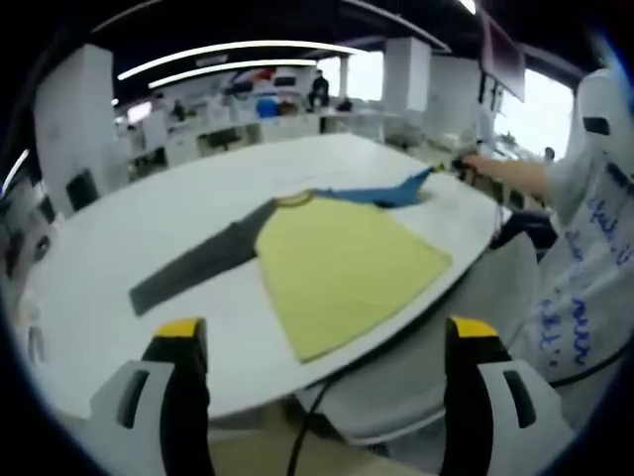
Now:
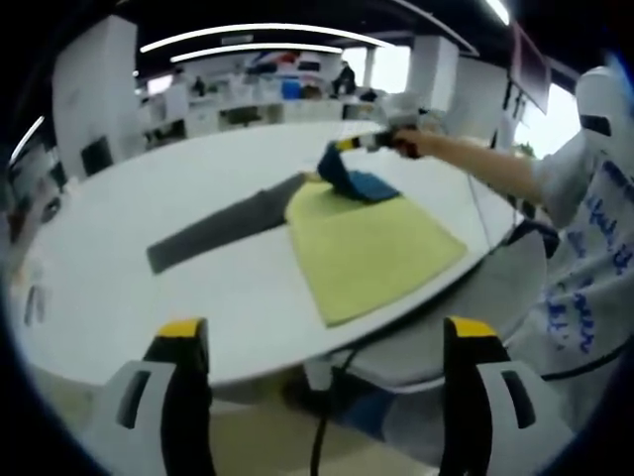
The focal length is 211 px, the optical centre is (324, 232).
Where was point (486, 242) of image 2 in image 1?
[473, 249]
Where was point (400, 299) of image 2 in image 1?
[380, 326]
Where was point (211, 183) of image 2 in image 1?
[187, 217]
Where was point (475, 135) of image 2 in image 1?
[453, 132]
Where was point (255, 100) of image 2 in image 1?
[232, 122]
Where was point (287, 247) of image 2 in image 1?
[260, 282]
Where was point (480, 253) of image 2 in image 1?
[467, 261]
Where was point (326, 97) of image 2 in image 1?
[303, 112]
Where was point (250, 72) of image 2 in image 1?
[227, 93]
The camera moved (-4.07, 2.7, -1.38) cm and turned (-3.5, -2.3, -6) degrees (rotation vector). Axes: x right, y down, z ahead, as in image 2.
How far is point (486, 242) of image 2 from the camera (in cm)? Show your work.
In image 1: (473, 249)
Lens distortion: too large to triangulate
Estimated depth: about 44.7 cm
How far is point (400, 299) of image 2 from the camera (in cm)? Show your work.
In image 1: (380, 326)
Lens distortion: too large to triangulate
Estimated depth: about 32.0 cm
